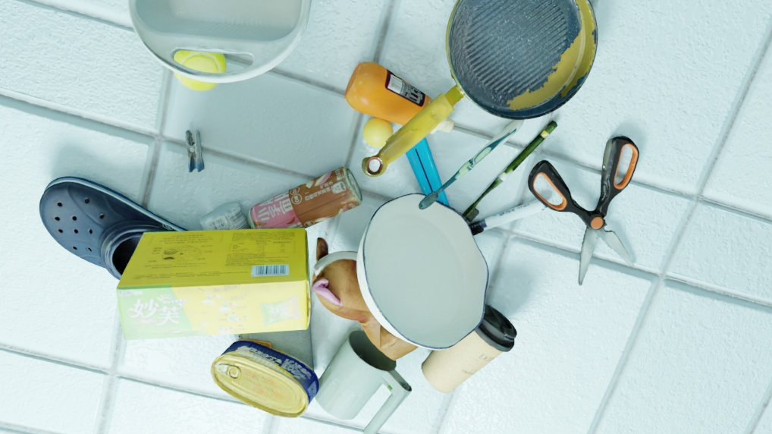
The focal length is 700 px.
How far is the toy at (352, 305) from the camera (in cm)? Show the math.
Edge pixels: (318, 238), (403, 357)
Real size across the view ≈ 19.8 cm
Size in the image = √((403 - 318)² + (357 - 238)²) = 146 px
Distance from the camera = focal length · real size / size in the image = 700 · 19.8 / 146 = 94.9 cm
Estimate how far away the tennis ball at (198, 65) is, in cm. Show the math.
Edge pixels: (175, 72), (224, 72)
Real size across the view ≈ 6.3 cm
Size in the image = 224 - 175 = 49 px
Distance from the camera = focal length · real size / size in the image = 700 · 6.3 / 49 = 90.0 cm
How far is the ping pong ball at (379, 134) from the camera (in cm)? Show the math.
Edge pixels: (362, 133), (393, 133)
Real size across the view ≈ 4.2 cm
Size in the image = 393 - 362 = 31 px
Distance from the camera = focal length · real size / size in the image = 700 · 4.2 / 31 = 94.8 cm
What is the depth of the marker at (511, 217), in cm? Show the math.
Edge pixels: (471, 230), (543, 203)
Real size across the view ≈ 11.0 cm
Size in the image = √((543 - 471)² + (230 - 203)²) = 77 px
Distance from the camera = focal length · real size / size in the image = 700 · 11.0 / 77 = 100.0 cm
